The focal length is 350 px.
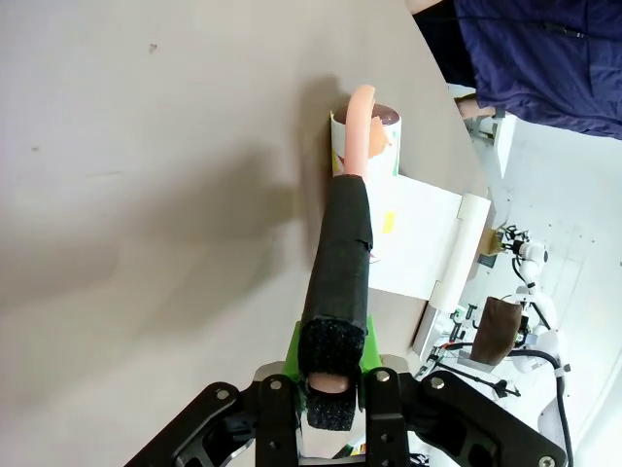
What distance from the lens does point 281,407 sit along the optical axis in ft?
0.310

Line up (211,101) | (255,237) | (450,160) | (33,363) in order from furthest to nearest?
(450,160) → (255,237) → (211,101) → (33,363)

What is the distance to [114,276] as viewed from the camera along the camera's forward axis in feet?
0.419

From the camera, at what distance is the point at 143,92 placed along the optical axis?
11.1 centimetres

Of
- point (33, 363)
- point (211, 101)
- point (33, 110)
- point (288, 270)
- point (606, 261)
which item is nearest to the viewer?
point (33, 110)

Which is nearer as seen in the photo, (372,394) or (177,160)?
(372,394)

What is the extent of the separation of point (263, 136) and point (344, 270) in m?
0.091

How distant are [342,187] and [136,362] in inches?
5.28

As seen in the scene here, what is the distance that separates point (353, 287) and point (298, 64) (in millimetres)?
129

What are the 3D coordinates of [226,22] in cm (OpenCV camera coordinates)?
(-4.0, -10.0, 12.7)

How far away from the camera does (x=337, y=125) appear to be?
0.680 feet

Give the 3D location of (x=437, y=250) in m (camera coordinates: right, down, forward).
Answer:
(0.109, -0.001, 0.307)

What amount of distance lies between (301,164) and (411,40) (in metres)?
0.179

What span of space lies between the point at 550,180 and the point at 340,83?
14.435 feet

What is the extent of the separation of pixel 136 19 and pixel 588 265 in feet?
14.677

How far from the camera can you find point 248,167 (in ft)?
0.564

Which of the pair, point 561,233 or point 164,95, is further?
point 561,233

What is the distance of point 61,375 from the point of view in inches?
4.52

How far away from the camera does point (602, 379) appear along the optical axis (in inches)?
116.32

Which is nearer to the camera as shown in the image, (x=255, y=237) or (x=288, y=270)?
(x=255, y=237)

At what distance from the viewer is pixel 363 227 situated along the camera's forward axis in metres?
0.152

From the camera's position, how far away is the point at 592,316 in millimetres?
3133

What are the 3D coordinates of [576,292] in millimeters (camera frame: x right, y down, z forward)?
(2998, 469, 3277)
